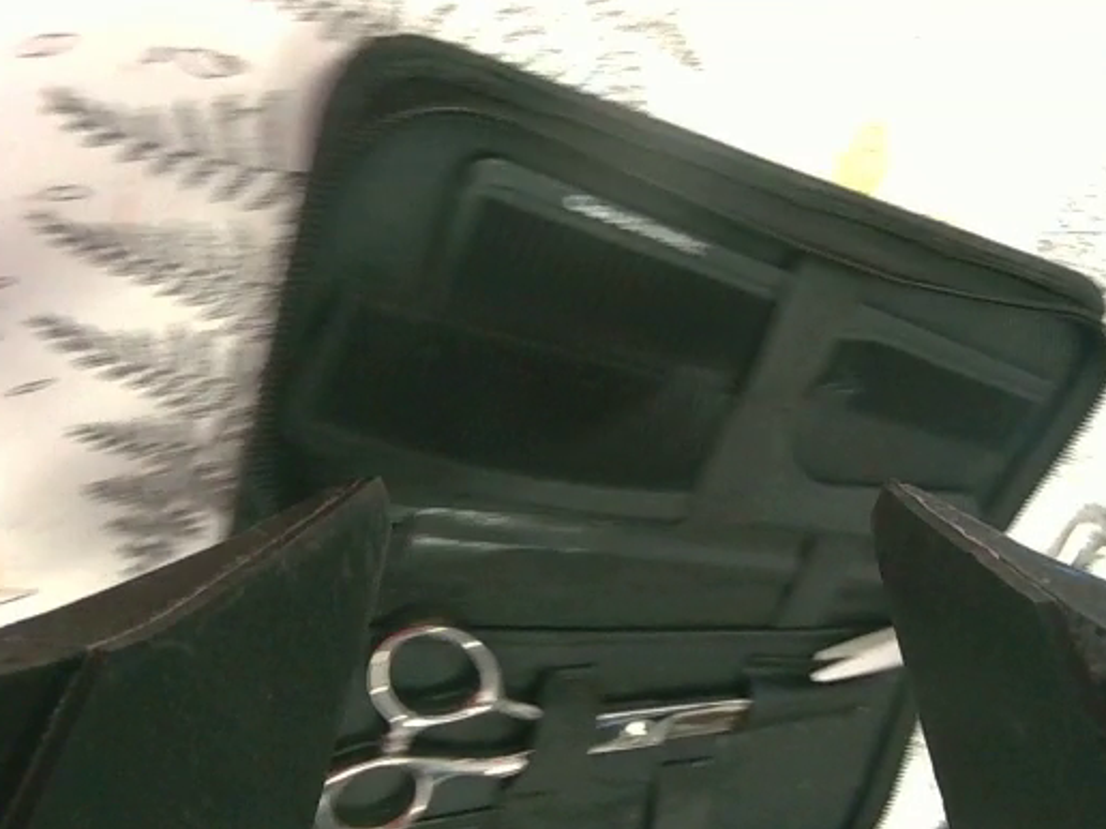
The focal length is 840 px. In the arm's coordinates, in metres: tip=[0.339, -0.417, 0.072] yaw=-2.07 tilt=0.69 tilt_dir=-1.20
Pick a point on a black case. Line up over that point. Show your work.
Black case: at (635, 360)
Where the gripper would land: (563, 440)
Gap right in the picture ~ 0.016 m
Gap up in the picture ~ 0.015 m
Picture right, in the arm's axes = (cos(yaw), sin(yaw)) = (cos(-2.07), sin(-2.07)) = (-0.479, -0.878)
Picture up, in the arm's axes = (-sin(yaw), cos(yaw)) = (0.878, -0.479)
Move = gap right * picture right + gap up * picture up = 0.016 * (-0.479, -0.878) + 0.015 * (0.878, -0.479) = (0.006, -0.021) m
Target = tip + move = (0.339, -0.417) + (0.006, -0.021) = (0.345, -0.438) m
Distance to move = sqrt(0.006**2 + (-0.021)**2) = 0.022 m
Lined up to begin with (within 0.02 m)? 0.022 >= 0.02, so no
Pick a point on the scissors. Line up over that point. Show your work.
Scissors: at (624, 729)
Where the gripper would land: (563, 440)
Gap right in the picture ~ 0.020 m
Gap up in the picture ~ -0.093 m
Picture right, in the arm's axes = (cos(yaw), sin(yaw)) = (cos(-2.07), sin(-2.07)) = (-0.479, -0.878)
Picture up, in the arm's axes = (-sin(yaw), cos(yaw)) = (0.878, -0.479)
Move = gap right * picture right + gap up * picture up = 0.020 * (-0.479, -0.878) + (-0.093) * (0.878, -0.479) = (-0.091, 0.027) m
Target = tip + move = (0.339, -0.417) + (-0.091, 0.027) = (0.248, -0.390) m
Distance to move = sqrt((-0.091)**2 + 0.027**2) = 0.095 m
Lined up to begin with (within 0.02 m)? 0.095 >= 0.02, so no
